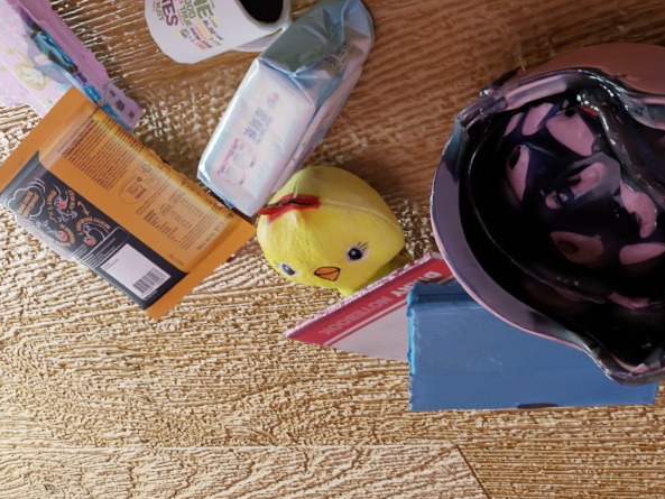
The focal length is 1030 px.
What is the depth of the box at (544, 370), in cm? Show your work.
Edge pixels: (408, 391), (659, 386)
Real size ~ 21.7 cm
Size in pixels = sqrt((659 - 408)**2 + (391 - 386)**2) = 251 px
Depth = focal length * real size / size in pixels = 1030 * 21.7 / 251 = 89.0 cm
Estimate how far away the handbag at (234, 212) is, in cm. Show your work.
Edge pixels: (209, 187), (228, 263)
Real size ~ 7.6 cm
Size in pixels = sqrt((228 - 209)**2 + (263 - 187)**2) = 78 px
Depth = focal length * real size / size in pixels = 1030 * 7.6 / 78 = 100.4 cm
